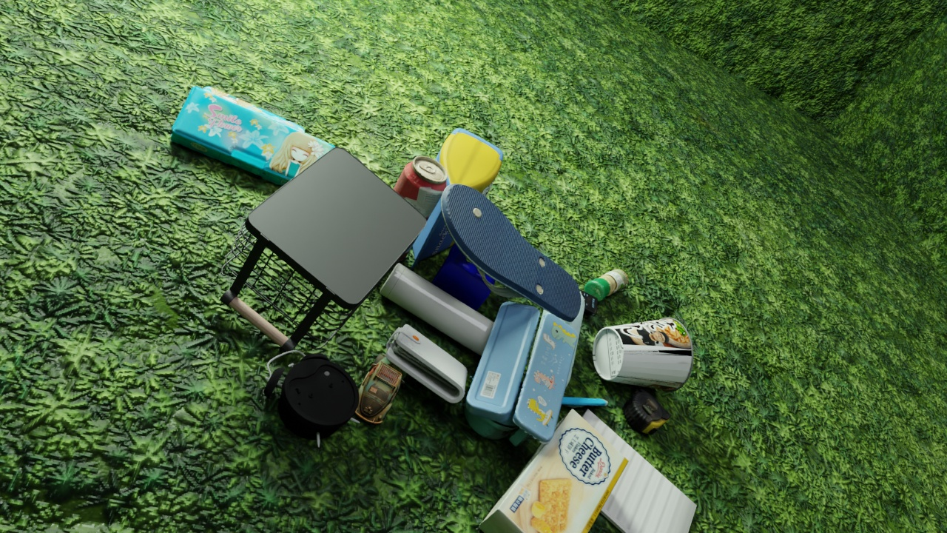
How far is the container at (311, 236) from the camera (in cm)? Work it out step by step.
Opposite edges: (376, 175), (249, 321)
True size across the view ≈ 25.2 cm
Apparent size = √((376 − 249)² + (321 − 175)²) = 194 px
Focal length ≈ 680 px
Depth = focal length × true size / apparent size = 680 × 25.2 / 194 = 88.3 cm
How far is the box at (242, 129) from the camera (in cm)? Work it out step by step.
Opposite edges: (180, 110), (311, 164)
True size across the view ≈ 22.3 cm
Apparent size = √((311 − 180)² + (164 − 110)²) = 142 px
Depth = focal length × true size / apparent size = 680 × 22.3 / 142 = 106.8 cm
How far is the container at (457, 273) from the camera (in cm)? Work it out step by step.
Opposite edges: (442, 264), (490, 293)
True size across the view ≈ 8.8 cm
Apparent size = √((490 − 442)² + (293 − 264)²) = 56 px
Depth = focal length × true size / apparent size = 680 × 8.8 / 56 = 106.9 cm
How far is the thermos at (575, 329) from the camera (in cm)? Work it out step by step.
Opposite edges: (584, 298), (563, 382)
True size across the view ≈ 13.5 cm
Apparent size = √((584 − 563)² + (382 − 298)²) = 87 px
Depth = focal length × true size / apparent size = 680 × 13.5 / 87 = 105.5 cm
